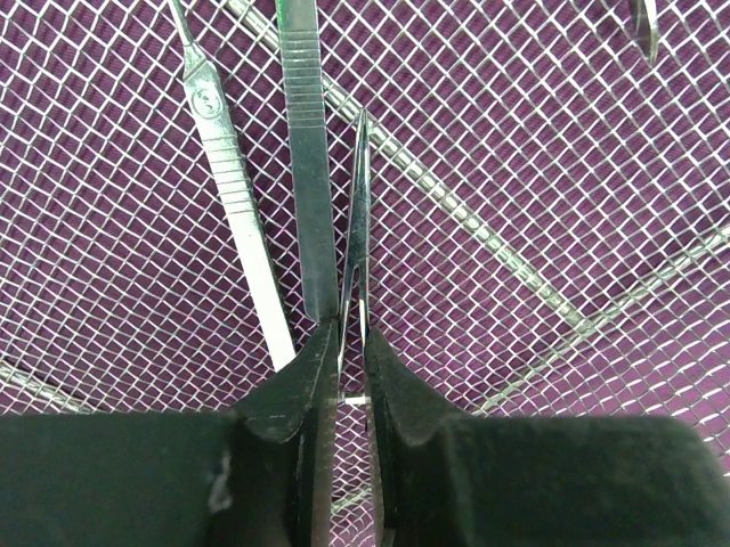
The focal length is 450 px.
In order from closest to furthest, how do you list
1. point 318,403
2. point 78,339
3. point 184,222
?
point 318,403
point 184,222
point 78,339

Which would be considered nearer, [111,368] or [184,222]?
[184,222]

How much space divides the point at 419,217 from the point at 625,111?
6.1cm

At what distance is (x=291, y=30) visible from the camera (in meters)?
0.107

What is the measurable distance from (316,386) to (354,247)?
5.3 cm

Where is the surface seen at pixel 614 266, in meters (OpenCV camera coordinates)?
(0.081, -0.003, 0.140)

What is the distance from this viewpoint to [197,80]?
0.110 metres

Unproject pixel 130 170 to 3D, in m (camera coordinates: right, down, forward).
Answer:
(-0.063, -0.030, 0.125)

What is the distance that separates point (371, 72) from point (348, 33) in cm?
1.0

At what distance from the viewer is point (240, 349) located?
0.156m

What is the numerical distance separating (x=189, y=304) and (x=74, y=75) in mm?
72

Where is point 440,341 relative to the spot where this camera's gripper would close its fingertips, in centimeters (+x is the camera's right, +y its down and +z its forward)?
(3.1, 0.4, 0.6)

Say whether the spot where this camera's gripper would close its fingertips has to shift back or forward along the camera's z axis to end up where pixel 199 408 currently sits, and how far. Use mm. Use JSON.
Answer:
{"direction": "forward", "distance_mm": 22}

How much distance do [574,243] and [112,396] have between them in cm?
17.1

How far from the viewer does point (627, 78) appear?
0.370 ft

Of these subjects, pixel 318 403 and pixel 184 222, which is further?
pixel 184 222

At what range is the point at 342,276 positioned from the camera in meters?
0.140

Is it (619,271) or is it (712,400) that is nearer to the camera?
(619,271)

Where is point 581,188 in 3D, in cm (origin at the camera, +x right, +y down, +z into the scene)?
(6.4, -2.5, 12.7)

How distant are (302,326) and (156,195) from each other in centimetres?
6.2

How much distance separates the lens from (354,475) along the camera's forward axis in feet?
0.626

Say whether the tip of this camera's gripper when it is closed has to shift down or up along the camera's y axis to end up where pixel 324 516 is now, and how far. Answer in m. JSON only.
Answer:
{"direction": "down", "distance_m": 0.023}

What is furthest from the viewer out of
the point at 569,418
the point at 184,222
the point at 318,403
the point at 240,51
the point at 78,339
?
the point at 78,339

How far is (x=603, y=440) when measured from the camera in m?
0.032

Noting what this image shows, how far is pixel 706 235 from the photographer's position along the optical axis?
136mm

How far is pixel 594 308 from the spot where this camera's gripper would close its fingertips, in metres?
0.083

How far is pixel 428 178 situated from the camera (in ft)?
0.415
